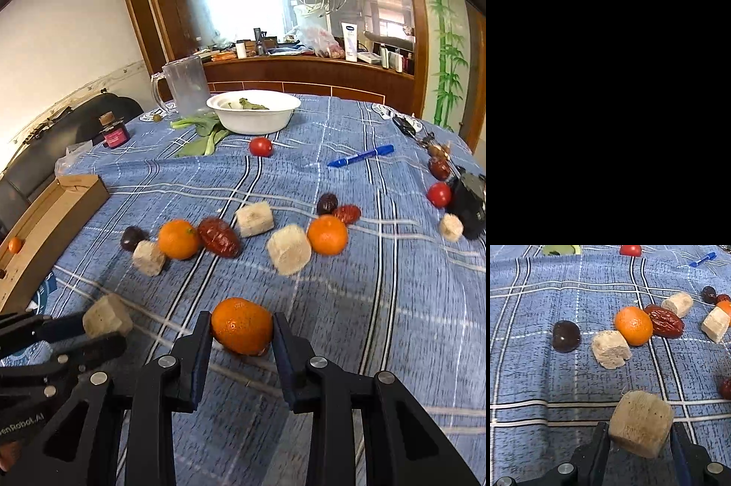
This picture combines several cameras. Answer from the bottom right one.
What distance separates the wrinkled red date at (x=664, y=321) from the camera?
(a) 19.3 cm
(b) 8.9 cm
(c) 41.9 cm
a
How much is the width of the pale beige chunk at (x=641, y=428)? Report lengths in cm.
3.2 cm
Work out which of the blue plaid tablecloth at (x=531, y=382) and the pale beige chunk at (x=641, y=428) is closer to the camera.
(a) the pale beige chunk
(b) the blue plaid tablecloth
a
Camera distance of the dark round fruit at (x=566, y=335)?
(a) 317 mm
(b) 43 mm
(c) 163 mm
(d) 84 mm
c
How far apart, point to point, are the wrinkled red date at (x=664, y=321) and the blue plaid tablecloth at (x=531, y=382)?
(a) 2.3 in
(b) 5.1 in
b
